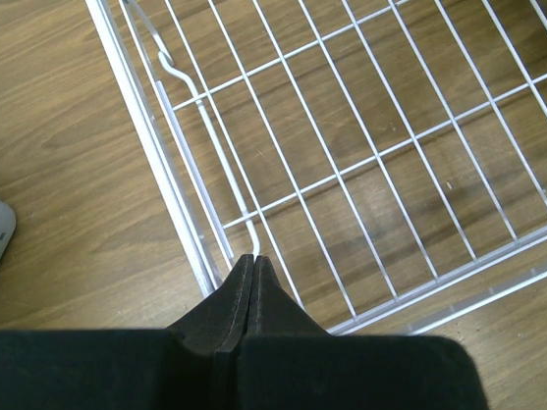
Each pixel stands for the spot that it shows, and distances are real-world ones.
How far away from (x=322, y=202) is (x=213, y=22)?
0.167 m

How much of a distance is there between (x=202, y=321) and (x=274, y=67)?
25.2 centimetres

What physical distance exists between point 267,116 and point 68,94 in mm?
161

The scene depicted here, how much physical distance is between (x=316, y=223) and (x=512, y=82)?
0.582ft

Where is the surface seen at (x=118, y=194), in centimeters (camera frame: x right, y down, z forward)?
(-11.8, -0.8, 29.3)

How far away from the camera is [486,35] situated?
0.289m

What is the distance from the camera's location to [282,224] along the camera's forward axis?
0.924ft

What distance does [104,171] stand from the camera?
0.970 feet

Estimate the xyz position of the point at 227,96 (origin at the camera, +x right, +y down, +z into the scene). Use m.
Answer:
(-0.035, -0.083, 0.297)

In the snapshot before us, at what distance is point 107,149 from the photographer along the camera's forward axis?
29.8 centimetres

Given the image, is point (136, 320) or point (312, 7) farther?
point (312, 7)

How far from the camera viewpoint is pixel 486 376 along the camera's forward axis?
259 millimetres

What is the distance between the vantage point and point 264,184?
28.6cm

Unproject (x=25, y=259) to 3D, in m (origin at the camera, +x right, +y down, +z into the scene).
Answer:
(-0.191, 0.042, 0.290)

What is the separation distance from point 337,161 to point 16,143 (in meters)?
0.253

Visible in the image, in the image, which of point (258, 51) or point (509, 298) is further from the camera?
point (258, 51)

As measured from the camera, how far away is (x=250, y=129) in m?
0.292

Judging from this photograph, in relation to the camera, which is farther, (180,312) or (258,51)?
(258,51)

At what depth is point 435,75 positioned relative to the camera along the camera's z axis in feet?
0.947

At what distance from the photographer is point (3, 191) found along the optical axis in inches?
11.77

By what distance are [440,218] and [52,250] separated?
11.42 inches
